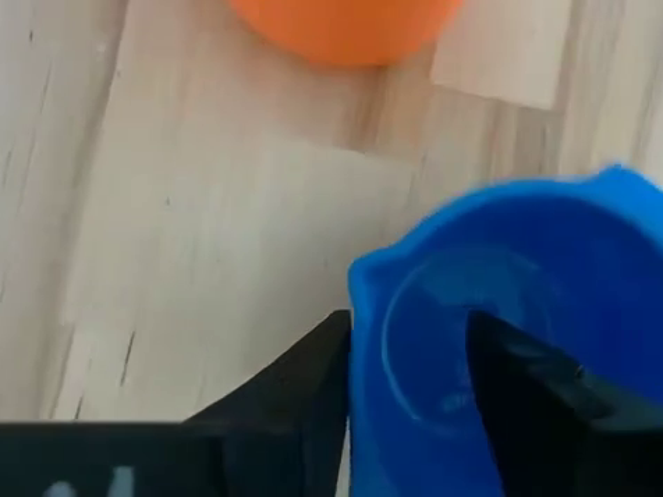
Input: How far across, left or right, is the blue cup at [542, 323] from the jaws? Round it.
Output: Right: 4 cm.
Input: tcp to the blue cup at [542, 323] along the approach axis, how far
Round it.
Output: 1 cm.
